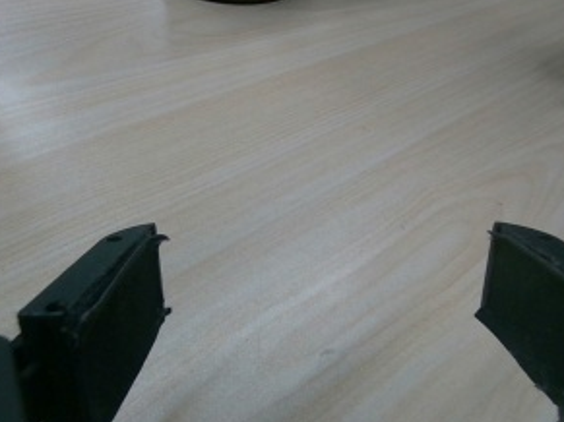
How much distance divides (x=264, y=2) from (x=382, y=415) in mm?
268

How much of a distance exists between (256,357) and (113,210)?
7.7 centimetres

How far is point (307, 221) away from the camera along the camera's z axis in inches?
6.31

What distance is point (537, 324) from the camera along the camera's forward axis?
0.076 metres

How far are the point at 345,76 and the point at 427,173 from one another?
0.271ft

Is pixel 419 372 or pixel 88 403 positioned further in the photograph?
pixel 419 372

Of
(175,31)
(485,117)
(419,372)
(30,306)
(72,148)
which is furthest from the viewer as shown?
(175,31)

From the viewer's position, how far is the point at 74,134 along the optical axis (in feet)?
0.591

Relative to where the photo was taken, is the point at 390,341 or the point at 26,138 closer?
the point at 390,341

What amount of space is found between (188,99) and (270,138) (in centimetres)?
4.7

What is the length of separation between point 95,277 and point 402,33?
0.276 metres

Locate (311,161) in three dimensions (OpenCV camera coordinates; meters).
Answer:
(0.013, -0.022, 0.185)

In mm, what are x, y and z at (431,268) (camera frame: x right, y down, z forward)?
(54, 21, 151)

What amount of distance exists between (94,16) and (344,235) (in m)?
0.205

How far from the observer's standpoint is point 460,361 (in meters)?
0.128

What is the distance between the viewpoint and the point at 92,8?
25.6 centimetres

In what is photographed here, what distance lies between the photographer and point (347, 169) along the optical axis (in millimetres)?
184

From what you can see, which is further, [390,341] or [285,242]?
[285,242]

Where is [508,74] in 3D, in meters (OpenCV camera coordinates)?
(0.146, -0.088, 0.266)

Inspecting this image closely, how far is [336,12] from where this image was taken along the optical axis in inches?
11.57

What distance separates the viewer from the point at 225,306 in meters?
0.132

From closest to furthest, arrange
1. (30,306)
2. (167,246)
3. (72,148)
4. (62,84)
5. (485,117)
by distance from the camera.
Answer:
(30,306), (167,246), (72,148), (62,84), (485,117)

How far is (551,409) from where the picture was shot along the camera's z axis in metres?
0.120
